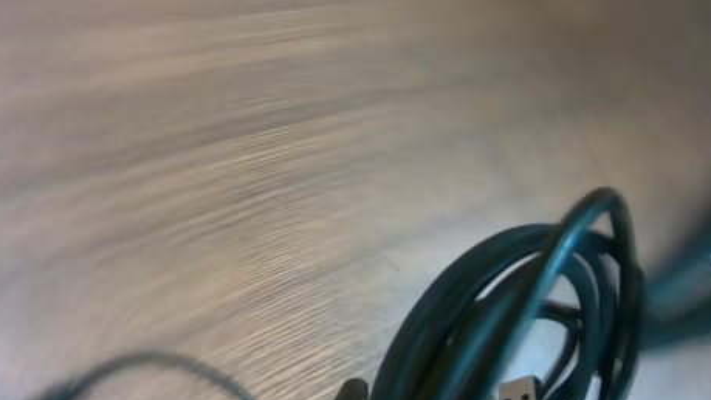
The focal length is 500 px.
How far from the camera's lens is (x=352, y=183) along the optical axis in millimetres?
331

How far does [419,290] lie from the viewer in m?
0.312

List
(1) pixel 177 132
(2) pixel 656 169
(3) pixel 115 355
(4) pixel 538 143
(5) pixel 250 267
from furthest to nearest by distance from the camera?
(2) pixel 656 169 > (4) pixel 538 143 > (1) pixel 177 132 > (5) pixel 250 267 > (3) pixel 115 355

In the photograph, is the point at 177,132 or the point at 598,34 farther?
the point at 598,34

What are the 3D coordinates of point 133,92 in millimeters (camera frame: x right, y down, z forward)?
(-128, -62, 305)

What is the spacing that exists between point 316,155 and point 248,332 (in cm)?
12.2

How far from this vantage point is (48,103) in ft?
0.931

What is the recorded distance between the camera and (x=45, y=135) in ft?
0.903

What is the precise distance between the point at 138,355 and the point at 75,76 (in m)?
0.162

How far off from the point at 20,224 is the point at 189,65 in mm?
134

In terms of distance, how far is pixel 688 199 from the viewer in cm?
46.1

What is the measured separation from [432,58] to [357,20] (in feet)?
0.221

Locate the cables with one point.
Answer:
(612, 313)

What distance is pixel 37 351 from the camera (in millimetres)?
230

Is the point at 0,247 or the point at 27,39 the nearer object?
the point at 0,247

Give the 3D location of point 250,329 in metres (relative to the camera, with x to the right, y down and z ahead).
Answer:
(-0.055, 0.069, 0.266)

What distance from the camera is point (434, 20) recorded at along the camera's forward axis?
0.435 m

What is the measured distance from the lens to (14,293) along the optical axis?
23.7 cm
